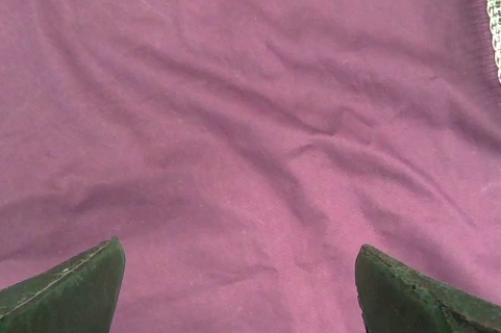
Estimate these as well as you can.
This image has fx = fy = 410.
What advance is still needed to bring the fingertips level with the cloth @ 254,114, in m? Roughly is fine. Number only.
0.12
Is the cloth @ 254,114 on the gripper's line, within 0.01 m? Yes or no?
No.
